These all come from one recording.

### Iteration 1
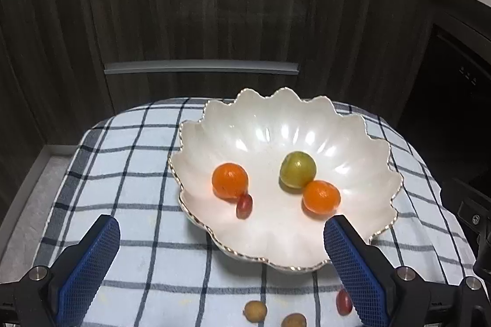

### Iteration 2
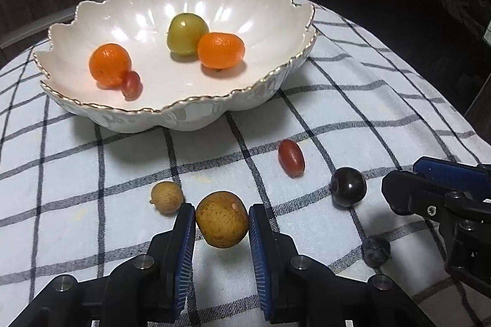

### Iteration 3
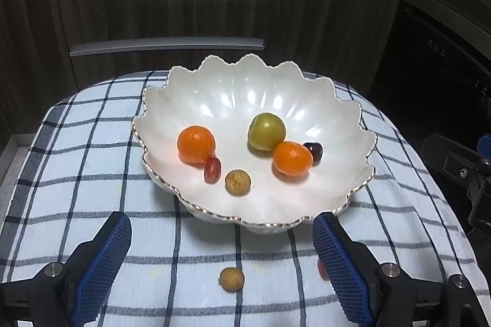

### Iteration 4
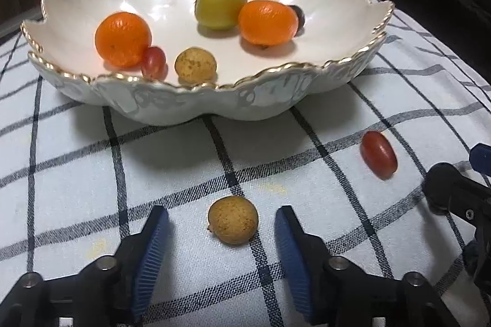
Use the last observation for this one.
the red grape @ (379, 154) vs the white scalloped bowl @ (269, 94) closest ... the white scalloped bowl
